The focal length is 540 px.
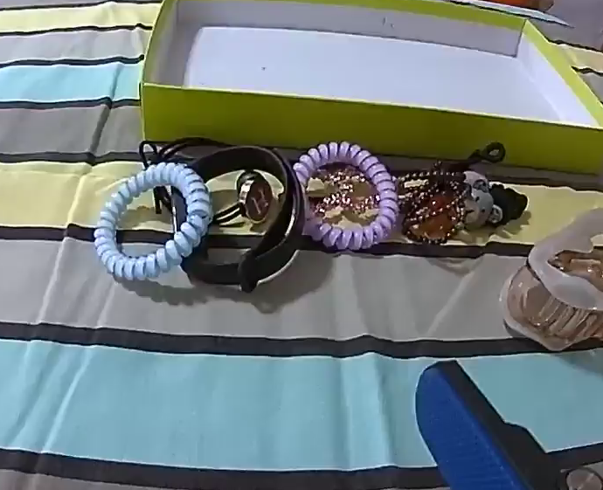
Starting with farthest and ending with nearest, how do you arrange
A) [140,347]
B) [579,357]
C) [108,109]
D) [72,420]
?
[108,109] → [579,357] → [140,347] → [72,420]

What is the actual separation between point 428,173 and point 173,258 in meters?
0.14

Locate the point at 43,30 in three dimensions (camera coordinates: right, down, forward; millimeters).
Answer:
(-189, -162, 345)

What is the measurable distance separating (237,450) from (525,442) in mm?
103

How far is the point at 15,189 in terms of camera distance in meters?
0.23

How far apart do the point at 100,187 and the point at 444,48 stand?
0.28 metres

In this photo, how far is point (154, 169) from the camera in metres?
0.22

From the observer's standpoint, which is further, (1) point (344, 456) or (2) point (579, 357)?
(2) point (579, 357)

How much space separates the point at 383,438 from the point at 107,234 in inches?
5.30

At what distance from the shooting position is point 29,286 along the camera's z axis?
19.5 cm

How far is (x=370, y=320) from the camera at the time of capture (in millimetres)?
210

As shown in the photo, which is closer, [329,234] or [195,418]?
[195,418]

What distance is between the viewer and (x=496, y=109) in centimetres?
33.2

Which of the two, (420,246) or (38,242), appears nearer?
(38,242)

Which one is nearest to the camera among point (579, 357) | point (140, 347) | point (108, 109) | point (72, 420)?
point (72, 420)

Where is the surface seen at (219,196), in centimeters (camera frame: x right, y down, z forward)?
(-3.7, -2.2, 24.4)

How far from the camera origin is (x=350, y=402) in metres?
0.18

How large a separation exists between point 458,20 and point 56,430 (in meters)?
0.38

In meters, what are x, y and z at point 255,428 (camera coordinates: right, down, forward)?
(-0.014, 0.061, 0.172)

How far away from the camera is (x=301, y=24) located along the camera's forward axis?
1.207ft

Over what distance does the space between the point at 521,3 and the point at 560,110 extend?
1.03 meters

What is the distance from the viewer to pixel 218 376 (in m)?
0.18

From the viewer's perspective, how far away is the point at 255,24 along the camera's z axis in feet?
1.20
